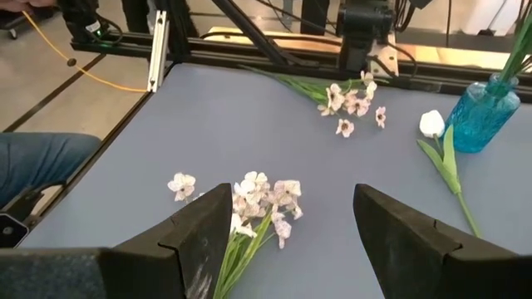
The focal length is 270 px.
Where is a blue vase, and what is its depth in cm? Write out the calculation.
Location: (486, 106)
Opposite edges: (463, 94), (501, 127)
Apparent size = sqrt((501 - 463)**2 + (127 - 94)**2) = 50 px
True size ~ 6.4 cm
Depth = focal length * true size / apparent size = 270 * 6.4 / 50 = 34.6 cm
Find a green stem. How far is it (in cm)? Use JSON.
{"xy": [459, 194], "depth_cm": 34.5}
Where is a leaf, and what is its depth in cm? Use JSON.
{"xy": [450, 159], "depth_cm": 36.3}
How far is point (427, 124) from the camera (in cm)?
40.5
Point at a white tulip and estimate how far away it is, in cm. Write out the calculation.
Location: (431, 123)
Opposite edges: (432, 110), (432, 137)
Apparent size = 137 - 110 = 27 px
True size ~ 4.3 cm
Depth = focal length * true size / apparent size = 270 * 4.3 / 27 = 43.0 cm
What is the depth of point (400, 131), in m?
0.422
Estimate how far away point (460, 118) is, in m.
0.376
